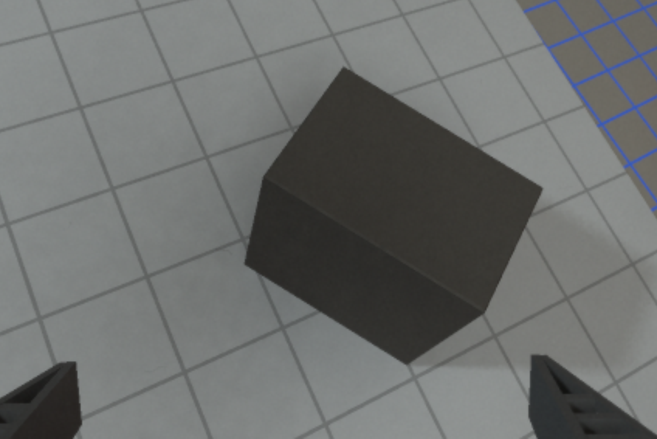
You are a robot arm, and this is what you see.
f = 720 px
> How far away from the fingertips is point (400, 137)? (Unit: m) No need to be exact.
0.13
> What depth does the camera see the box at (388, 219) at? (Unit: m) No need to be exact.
0.23
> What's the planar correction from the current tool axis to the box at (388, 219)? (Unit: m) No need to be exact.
right: 0.02, up: 0.00
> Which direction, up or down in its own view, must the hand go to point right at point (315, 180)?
up
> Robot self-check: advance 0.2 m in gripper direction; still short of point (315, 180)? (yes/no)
No
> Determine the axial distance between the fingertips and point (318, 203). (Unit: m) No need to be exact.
0.10
